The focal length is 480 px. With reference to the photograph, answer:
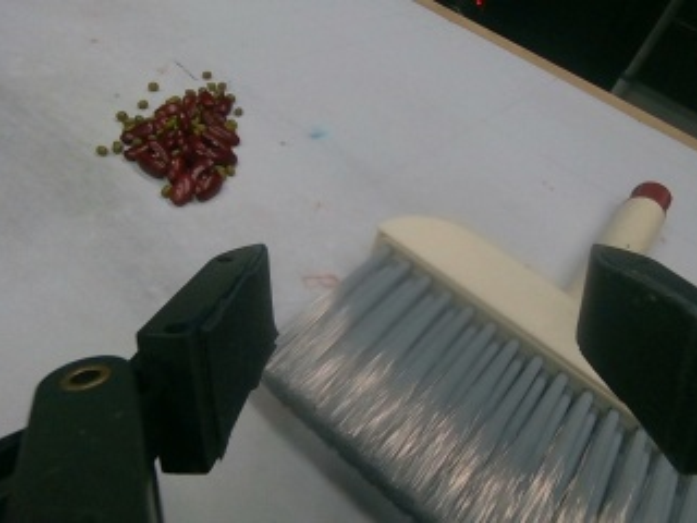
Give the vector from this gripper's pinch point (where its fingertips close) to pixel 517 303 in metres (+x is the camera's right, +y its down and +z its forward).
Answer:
(0.043, 0.009, 0.057)

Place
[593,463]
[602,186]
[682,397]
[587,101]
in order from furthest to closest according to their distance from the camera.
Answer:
[587,101] > [602,186] > [593,463] > [682,397]

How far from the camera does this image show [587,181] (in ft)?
0.947

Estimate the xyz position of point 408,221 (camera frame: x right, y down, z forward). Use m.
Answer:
(0.024, -0.016, 0.189)

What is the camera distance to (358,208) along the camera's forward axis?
222 mm

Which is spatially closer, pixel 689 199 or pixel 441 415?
pixel 441 415

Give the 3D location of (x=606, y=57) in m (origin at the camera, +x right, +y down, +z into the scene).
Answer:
(0.826, -0.653, 1.440)

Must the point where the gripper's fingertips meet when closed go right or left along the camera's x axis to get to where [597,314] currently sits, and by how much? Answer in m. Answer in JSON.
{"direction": "right", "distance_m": 0.029}

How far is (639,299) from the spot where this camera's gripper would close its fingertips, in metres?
0.047

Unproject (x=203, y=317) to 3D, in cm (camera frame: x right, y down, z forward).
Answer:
(-2.1, 0.8, 7.3)

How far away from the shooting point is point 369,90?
0.311 meters

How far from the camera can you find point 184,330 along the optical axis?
7.0 centimetres

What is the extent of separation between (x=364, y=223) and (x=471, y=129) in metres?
0.133

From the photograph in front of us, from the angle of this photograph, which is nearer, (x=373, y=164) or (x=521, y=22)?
(x=373, y=164)

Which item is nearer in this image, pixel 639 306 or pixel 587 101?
pixel 639 306

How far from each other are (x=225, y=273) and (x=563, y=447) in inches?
4.47

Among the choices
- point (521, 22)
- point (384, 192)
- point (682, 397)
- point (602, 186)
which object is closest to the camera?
point (682, 397)

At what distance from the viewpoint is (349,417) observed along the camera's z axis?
0.138 meters

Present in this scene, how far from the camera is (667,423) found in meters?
0.070

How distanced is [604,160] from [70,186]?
0.315 m

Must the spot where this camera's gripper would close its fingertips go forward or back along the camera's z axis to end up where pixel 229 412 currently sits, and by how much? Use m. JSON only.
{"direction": "back", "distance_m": 0.034}

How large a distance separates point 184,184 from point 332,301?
87 mm

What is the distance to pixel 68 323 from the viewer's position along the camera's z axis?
0.506 ft

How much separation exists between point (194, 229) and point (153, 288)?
32 mm

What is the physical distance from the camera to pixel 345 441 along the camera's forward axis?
5.31 inches

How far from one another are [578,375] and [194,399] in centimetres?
12.9

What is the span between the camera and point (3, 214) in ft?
0.588
